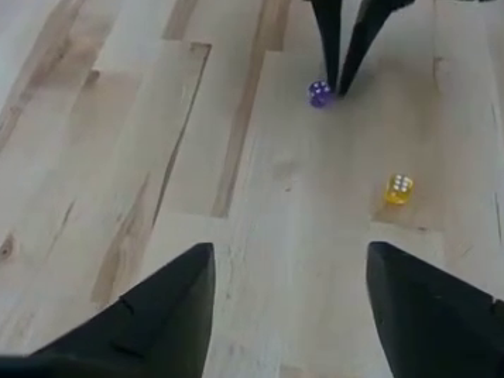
If this image were shown on a transparent display and viewed from its front, is the tiny purple die at (319, 90) to the left or right of the tiny yellow die at (397, 195)?

left

If the picture were rotated 90 degrees to the left, would the tiny purple die at (319, 90) sit below or above the tiny yellow die at (397, 195)?

below

